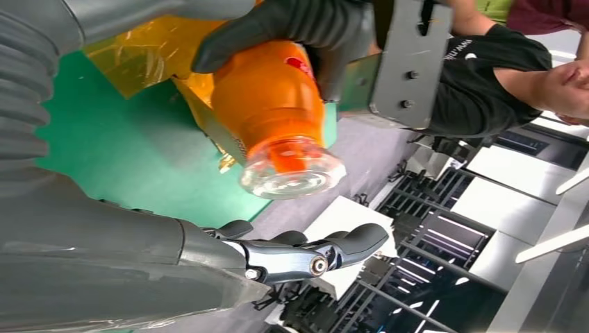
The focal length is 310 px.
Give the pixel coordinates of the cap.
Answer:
[291, 170]

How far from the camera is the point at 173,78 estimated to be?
25.5cm

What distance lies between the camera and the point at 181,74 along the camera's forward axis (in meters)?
0.268

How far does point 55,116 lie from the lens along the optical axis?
0.228 metres

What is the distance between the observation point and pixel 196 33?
259mm

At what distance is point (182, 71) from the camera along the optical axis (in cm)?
26.7
